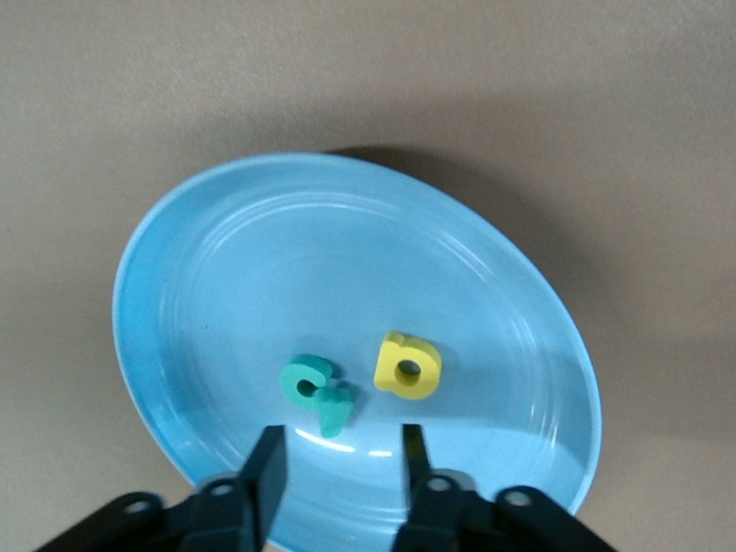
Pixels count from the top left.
depth from camera for the blue plate seen at (345, 265)
Looks like 16.8 cm.
Let me know whether the point at (227, 281) is farther from the camera than 8 cm. Yes or no?
Yes.
I need the depth offset of the point at (191, 259) relative to the point at (395, 79), please.
The point at (191, 259) sits 3.9 cm further back.
The blue plate seen at (345, 265) to the point at (436, 299), how far?
About 3.6 cm, straight-line.
quick q: the point at (98, 202) farther from cam than the point at (436, 299)? Yes or no?
Yes.
